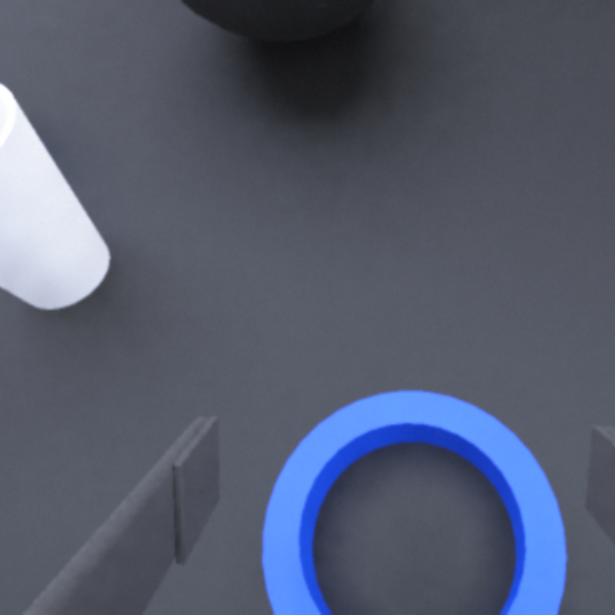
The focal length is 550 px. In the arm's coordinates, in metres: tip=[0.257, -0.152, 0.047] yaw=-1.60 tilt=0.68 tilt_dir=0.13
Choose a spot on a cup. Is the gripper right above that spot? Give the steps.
Cup: at (20, 205)
Where the gripper would land, going straight down: (416, 526)
Error right in the image: about -0.155 m
Error up in the image: about 0.110 m
Image right, in the arm's axes = (cos(yaw), sin(yaw)) = (cos(-1.60), sin(-1.60)) = (-0.029, -1.000)
Image up, in the arm's axes = (-sin(yaw), cos(yaw)) = (1.000, -0.029)
Move = error right * image right + error up * image up = -0.155 * (-0.029, -1.000) + 0.110 * (1.000, -0.029) = (0.114, 0.152) m
Target = tip + move = (0.257, -0.152) + (0.114, 0.152) = (0.371, 0.000) m
Distance to move = sqrt(0.114^2 + 0.152^2) = 0.190 m
Lined up (within 0.02 m)? 0.190 >= 0.02, so no
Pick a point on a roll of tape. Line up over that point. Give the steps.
Roll of tape: at (412, 426)
Where the gripper would land, going straight down: (416, 526)
Error right in the image: about -0.001 m
Error up in the image: about 0.032 m
Image right, in the arm's axes = (cos(yaw), sin(yaw)) = (cos(-1.60), sin(-1.60)) = (-0.029, -1.000)
Image up, in the arm's axes = (-sin(yaw), cos(yaw)) = (1.000, -0.029)
Move = error right * image right + error up * image up = -0.001 * (-0.029, -1.000) + 0.032 * (1.000, -0.029) = (0.032, 0.000) m
Target = tip + move = (0.257, -0.152) + (0.032, 0.000) = (0.289, -0.152) m
Distance to move = sqrt(0.032^2 + 0.000^2) = 0.032 m
Lined up to begin with (within 0.02 m)? 0.032 >= 0.02, so no
